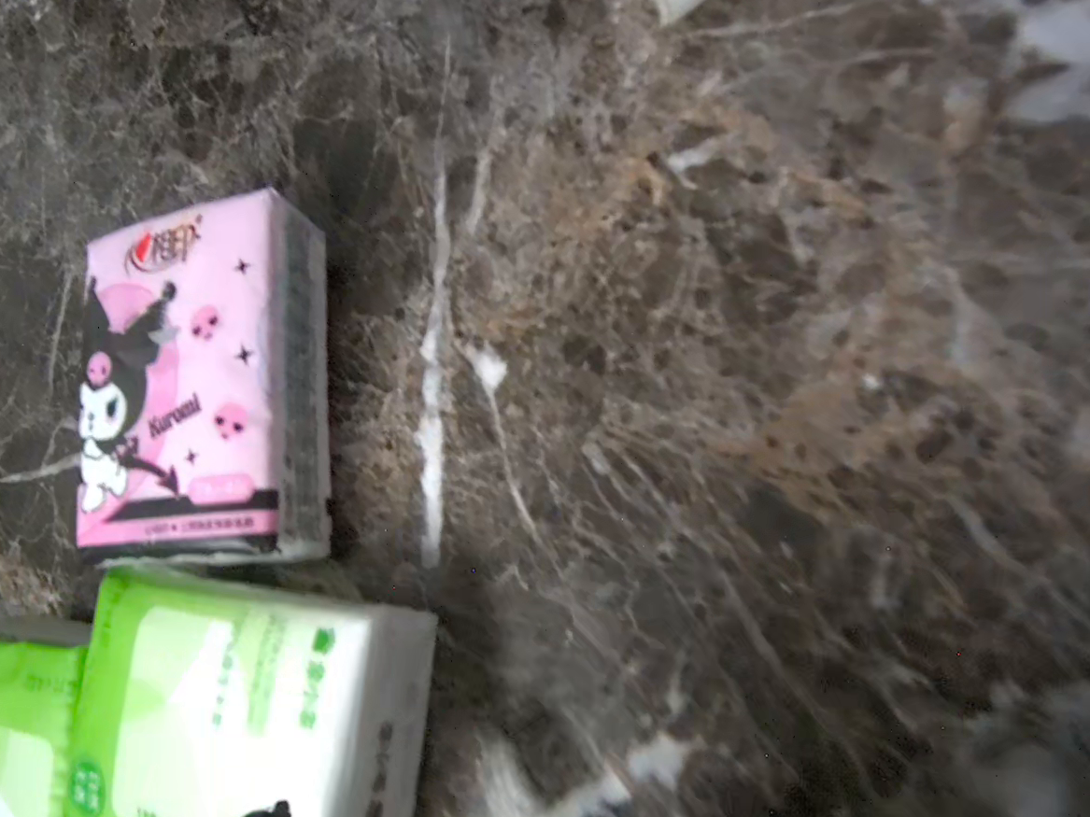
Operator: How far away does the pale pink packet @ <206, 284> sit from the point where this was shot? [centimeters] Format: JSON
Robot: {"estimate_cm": 13.2}
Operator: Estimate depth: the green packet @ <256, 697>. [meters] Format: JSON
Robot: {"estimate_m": 0.114}
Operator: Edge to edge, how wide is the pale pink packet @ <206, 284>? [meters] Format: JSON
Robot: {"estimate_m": 0.055}
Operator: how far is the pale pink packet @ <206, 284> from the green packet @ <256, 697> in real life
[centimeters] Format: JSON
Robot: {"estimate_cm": 7.9}
